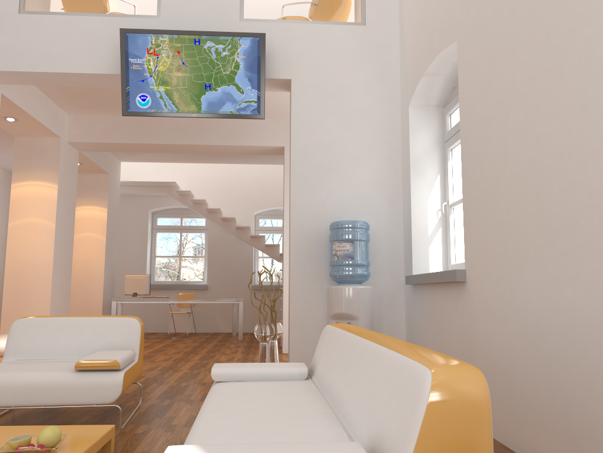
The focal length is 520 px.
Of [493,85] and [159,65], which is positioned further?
[159,65]

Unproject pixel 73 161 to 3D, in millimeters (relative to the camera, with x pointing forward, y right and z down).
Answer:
(7835, -3415, -976)

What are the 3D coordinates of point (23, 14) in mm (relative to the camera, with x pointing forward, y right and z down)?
(5221, -2776, -2117)

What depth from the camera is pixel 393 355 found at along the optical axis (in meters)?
1.61

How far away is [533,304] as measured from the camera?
8.55 ft

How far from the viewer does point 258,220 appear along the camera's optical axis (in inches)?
467

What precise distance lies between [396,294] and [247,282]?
663 cm

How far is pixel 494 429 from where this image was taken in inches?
119

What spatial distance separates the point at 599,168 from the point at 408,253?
9.60 ft

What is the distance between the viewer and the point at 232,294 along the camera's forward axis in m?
11.3

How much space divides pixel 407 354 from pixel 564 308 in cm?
118

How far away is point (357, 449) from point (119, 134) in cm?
709

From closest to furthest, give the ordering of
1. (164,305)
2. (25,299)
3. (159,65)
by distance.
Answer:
1. (159,65)
2. (25,299)
3. (164,305)

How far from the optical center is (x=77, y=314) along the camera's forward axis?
9.20 meters

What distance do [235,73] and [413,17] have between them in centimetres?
177

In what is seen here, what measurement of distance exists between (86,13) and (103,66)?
23.2 inches

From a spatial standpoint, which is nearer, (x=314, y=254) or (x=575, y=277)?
(x=575, y=277)

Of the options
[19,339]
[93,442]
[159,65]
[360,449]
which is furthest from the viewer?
[159,65]

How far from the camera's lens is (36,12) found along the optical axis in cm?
524

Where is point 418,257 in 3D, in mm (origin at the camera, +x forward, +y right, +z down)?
(4841, 1084, 287)

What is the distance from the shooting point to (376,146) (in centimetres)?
527

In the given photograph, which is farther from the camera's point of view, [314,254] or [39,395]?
[314,254]

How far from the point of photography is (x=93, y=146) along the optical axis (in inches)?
306
